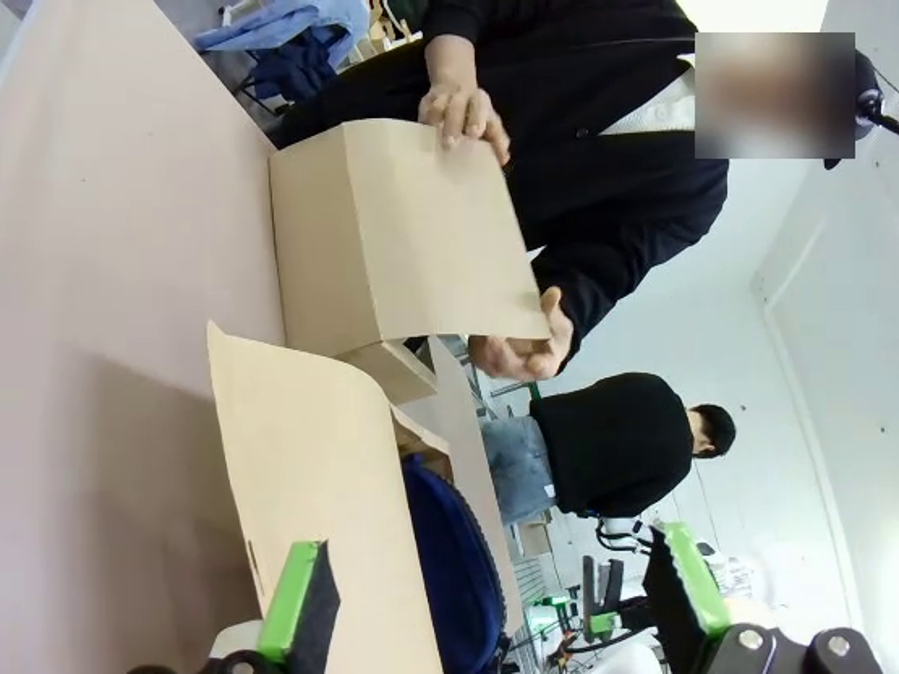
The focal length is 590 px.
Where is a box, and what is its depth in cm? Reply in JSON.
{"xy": [400, 243], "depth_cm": 51.0}
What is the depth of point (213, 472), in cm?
34.1
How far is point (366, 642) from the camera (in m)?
0.29
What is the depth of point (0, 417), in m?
0.19
